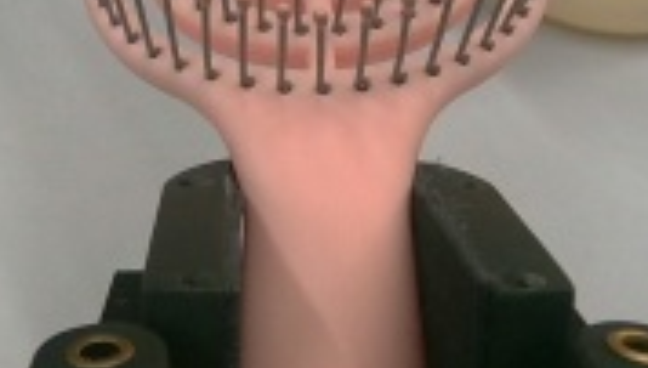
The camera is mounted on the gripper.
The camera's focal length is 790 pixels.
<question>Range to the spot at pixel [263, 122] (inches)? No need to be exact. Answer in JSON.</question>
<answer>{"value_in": 4}</answer>
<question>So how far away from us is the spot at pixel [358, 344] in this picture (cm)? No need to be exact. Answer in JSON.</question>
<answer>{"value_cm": 9}</answer>
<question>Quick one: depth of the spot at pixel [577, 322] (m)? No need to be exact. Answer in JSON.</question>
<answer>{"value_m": 0.08}</answer>
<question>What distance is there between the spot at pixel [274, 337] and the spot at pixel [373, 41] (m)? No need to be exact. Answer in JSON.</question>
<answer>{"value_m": 0.04}</answer>
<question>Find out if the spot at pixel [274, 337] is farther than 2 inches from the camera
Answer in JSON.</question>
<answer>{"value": true}</answer>
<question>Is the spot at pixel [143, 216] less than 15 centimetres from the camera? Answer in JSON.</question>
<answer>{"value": false}</answer>
